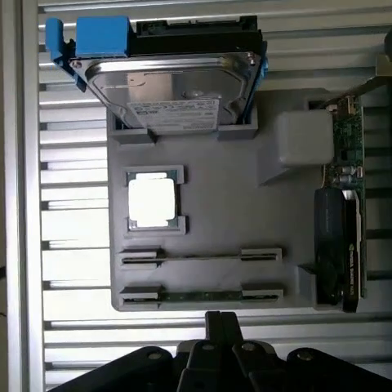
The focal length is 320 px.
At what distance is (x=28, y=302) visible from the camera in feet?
1.059

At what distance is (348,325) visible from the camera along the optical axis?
0.999ft

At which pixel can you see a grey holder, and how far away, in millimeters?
(221, 212), 305 millimeters

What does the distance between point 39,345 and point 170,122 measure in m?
0.255

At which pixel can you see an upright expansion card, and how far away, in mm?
(340, 237), 234 mm

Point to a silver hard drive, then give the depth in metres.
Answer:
(171, 85), 0.188 metres

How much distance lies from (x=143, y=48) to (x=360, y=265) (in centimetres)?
20.1

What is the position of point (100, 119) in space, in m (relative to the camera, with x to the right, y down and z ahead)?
(-0.096, -0.077, 0.323)

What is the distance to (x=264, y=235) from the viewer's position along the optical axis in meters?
0.302

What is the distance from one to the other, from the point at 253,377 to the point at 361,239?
0.574ft

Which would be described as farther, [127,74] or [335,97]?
[335,97]

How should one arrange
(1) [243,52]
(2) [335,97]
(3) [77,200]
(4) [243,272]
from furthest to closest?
1. (3) [77,200]
2. (4) [243,272]
3. (2) [335,97]
4. (1) [243,52]

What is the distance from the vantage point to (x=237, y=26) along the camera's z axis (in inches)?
6.35

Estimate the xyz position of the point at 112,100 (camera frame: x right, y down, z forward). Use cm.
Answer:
(-5.4, -6.2, 20.9)

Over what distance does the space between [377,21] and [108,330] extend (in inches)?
15.84

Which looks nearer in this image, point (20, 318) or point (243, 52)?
point (243, 52)

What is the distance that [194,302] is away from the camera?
28.6 centimetres

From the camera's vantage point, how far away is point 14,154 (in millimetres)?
323

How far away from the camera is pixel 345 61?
315mm

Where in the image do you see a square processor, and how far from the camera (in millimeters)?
(151, 202), 294 millimeters

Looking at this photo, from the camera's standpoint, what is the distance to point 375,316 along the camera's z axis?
0.999ft
